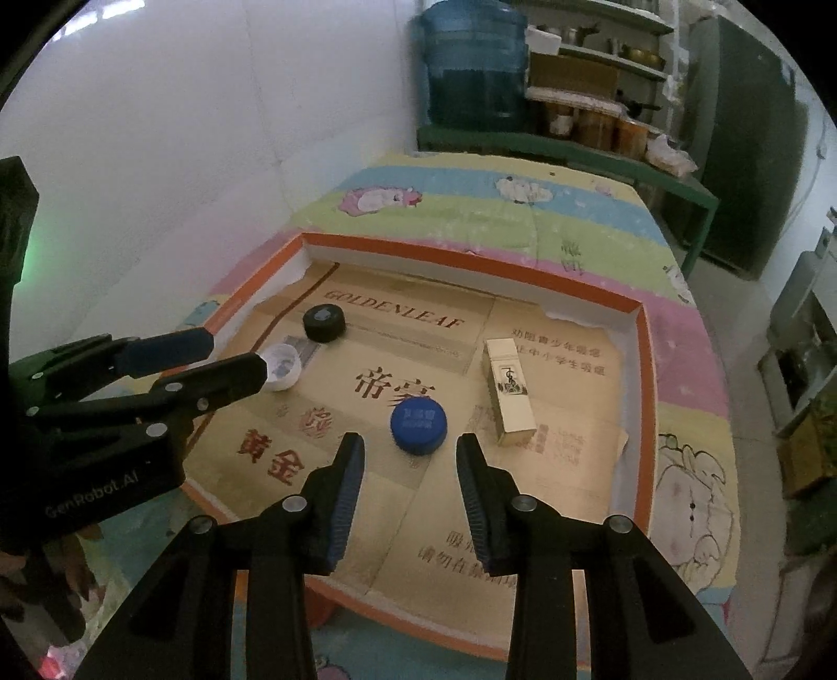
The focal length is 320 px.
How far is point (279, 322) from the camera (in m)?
0.23
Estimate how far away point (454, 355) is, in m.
0.21
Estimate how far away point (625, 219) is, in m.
0.34
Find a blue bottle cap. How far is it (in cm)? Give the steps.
Pixel: (417, 421)
Opposite edges: (418, 396), (418, 455)
Span in pixels = 455 - 396 = 59 px
True span ≈ 3.1 cm
Distance from the camera = focal length · true span / span in pixels = 320 · 3.1 / 59 = 16.8 cm
